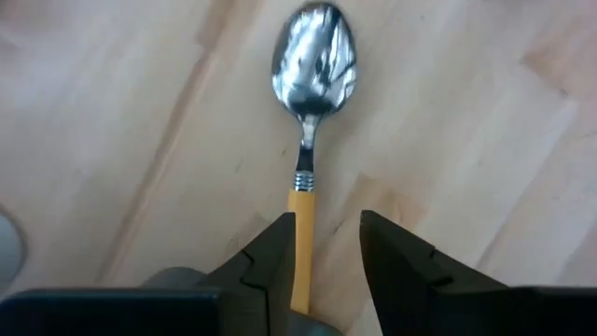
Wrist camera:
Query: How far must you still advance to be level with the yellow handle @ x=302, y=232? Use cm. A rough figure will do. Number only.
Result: 4
